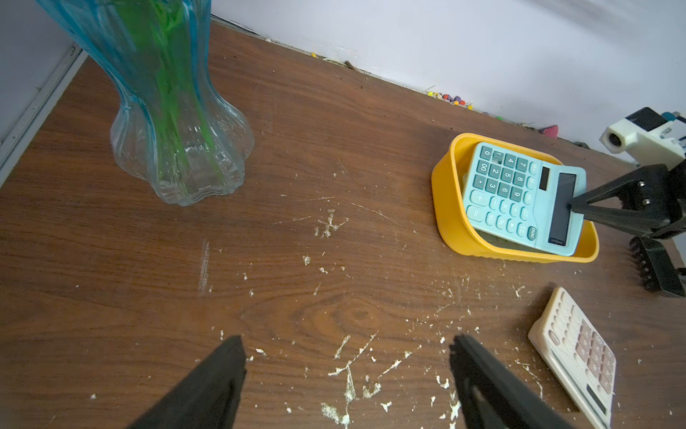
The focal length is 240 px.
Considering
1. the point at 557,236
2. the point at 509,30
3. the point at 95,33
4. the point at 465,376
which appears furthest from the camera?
the point at 509,30

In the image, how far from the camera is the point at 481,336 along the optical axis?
1.031 feet

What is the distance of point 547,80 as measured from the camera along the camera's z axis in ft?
1.510

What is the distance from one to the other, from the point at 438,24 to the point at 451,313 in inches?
16.12

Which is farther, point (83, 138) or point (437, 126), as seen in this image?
point (437, 126)

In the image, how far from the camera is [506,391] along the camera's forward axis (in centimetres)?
6.3

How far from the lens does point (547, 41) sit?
40.3 centimetres

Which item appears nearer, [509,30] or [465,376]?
[465,376]

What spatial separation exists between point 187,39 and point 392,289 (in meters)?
0.286

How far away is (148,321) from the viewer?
219 mm

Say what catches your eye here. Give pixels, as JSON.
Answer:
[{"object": "glass vase", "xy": [179, 149]}]

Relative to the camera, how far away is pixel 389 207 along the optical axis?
33.9 cm

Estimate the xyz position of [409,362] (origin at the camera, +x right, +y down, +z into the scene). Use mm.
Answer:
(74, 162, 275)

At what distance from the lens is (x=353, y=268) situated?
0.293 m

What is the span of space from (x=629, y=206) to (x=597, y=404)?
0.767 ft

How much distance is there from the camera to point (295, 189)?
1.001 feet

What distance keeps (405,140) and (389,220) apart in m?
0.142

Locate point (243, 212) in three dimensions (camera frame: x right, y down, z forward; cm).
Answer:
(-11.6, 0.1, 27.6)
